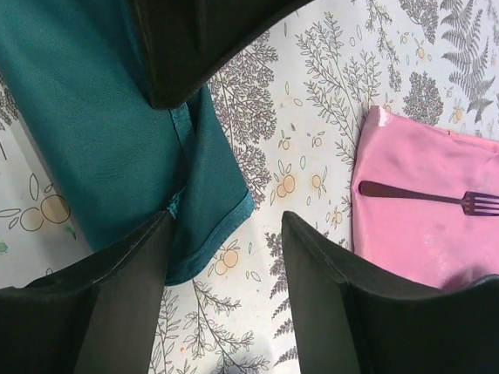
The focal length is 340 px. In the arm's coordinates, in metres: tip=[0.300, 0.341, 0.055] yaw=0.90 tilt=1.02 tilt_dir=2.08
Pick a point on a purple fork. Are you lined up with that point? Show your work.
Purple fork: at (477, 204)
Spot straight below the gripper: (212, 217)
Offset right in the picture ≈ 0.314 m
Offset up in the picture ≈ -0.003 m
Picture right, in the arm's axes = (cos(yaw), sin(yaw)) = (cos(0.90), sin(0.90)) = (0.622, 0.783)
Picture up, in the arm's axes = (-sin(yaw), cos(yaw)) = (-0.783, 0.622)
Move = offset right · picture right + offset up · picture up = 0.314 · (0.622, 0.783) + (-0.003) · (-0.783, 0.622) = (0.198, 0.244) m
New position = tip + move = (0.300, 0.341) + (0.198, 0.244) = (0.498, 0.585) m
Distance to move = √(0.198² + 0.244²) = 0.314 m
Lined up (within 0.02 m)? 0.314 ≥ 0.02, so no
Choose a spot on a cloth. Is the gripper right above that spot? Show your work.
Cloth: at (425, 241)
Spot straight below the gripper: (212, 217)
Offset right in the picture ≈ 0.217 m
Offset up in the picture ≈ -0.032 m
Picture right, in the arm's axes = (cos(yaw), sin(yaw)) = (cos(0.90), sin(0.90)) = (0.622, 0.783)
Picture up, in the arm's axes = (-sin(yaw), cos(yaw)) = (-0.783, 0.622)
Move = offset right · picture right + offset up · picture up = 0.217 · (0.622, 0.783) + (-0.032) · (-0.783, 0.622) = (0.160, 0.150) m
New position = tip + move = (0.300, 0.341) + (0.160, 0.150) = (0.460, 0.491) m
Distance to move = √(0.160² + 0.150²) = 0.219 m
Lined up (within 0.02 m)? 0.219 ≥ 0.02, so no
